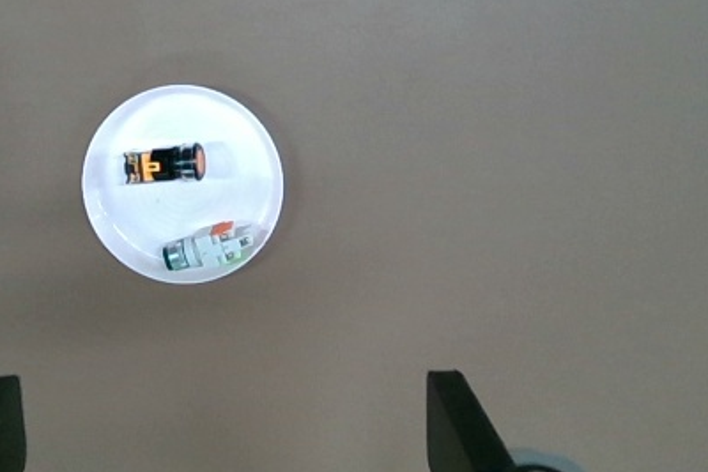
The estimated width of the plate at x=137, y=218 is 184 mm.
